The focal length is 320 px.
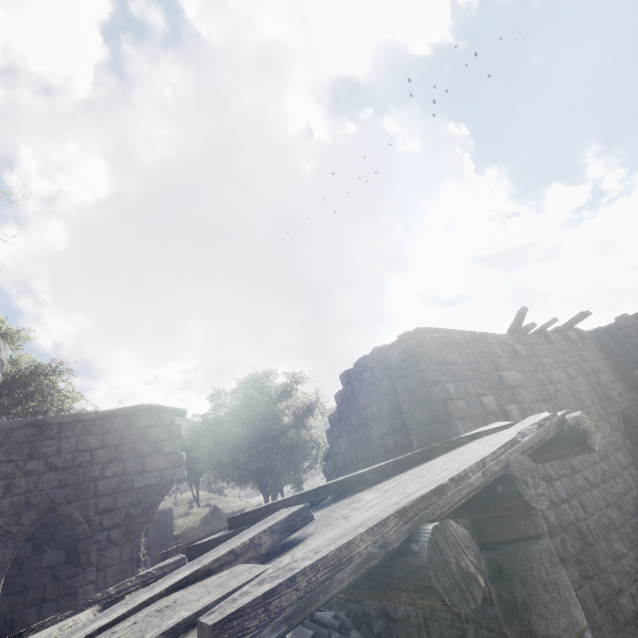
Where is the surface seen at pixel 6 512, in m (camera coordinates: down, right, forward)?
(4.68, -7.54, 7.70)

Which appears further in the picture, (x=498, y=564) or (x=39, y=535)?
(x=39, y=535)

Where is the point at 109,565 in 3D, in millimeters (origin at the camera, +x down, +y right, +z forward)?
(6200, -5273, 8016)

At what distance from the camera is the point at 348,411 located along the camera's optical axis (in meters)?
9.59

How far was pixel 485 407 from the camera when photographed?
21.4 ft

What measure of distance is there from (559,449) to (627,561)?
756 cm

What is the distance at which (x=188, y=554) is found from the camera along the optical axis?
310 centimetres

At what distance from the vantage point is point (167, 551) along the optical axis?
14.3 feet

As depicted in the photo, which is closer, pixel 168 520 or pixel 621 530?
pixel 621 530

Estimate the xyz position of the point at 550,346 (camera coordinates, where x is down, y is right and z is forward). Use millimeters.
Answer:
(879, 7430, 10227)

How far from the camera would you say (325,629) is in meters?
7.71

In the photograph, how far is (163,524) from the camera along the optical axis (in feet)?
65.9

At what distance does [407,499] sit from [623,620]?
27.3 feet

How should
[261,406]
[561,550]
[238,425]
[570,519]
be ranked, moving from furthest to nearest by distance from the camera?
[261,406], [238,425], [570,519], [561,550]

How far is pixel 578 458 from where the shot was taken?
25.7 feet

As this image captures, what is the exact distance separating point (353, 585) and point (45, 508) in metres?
10.1

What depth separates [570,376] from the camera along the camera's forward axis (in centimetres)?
979

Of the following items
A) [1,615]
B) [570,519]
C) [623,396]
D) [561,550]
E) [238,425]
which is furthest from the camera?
[238,425]

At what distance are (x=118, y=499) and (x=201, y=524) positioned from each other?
2192 centimetres

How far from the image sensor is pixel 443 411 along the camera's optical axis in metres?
6.26

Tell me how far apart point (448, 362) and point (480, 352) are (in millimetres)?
2036

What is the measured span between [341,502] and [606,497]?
331 inches

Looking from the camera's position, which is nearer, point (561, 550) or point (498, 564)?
point (498, 564)
